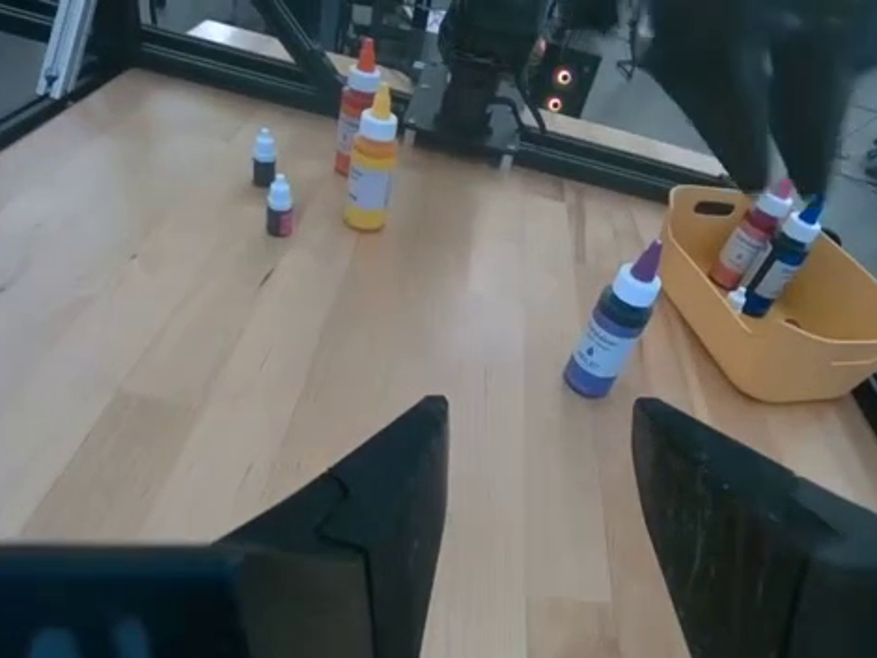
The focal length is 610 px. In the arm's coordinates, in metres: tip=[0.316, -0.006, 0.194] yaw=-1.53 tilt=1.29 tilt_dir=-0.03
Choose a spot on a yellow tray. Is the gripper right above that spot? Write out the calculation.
Yellow tray: at (801, 355)
Where the gripper would land: below the picture
Gap right in the picture ≈ 0.244 m
Gap up in the picture ≈ 0.243 m
Picture right, in the arm's axes = (cos(yaw), sin(yaw)) = (cos(-1.53), sin(-1.53)) = (0.041, -0.999)
Picture up, in the arm's axes = (-sin(yaw), cos(yaw)) = (0.999, 0.041)
Move = gap right · picture right + gap up · picture up = 0.244 · (0.041, -0.999) + 0.243 · (0.999, 0.041) = (0.253, -0.234) m
New position = tip + move = (0.316, -0.006) + (0.253, -0.234) = (0.569, -0.240) m
Distance to move = √(0.253² + (-0.234)²) = 0.345 m
Lined up (within 0.02 m)? 0.345 ≥ 0.02, so no
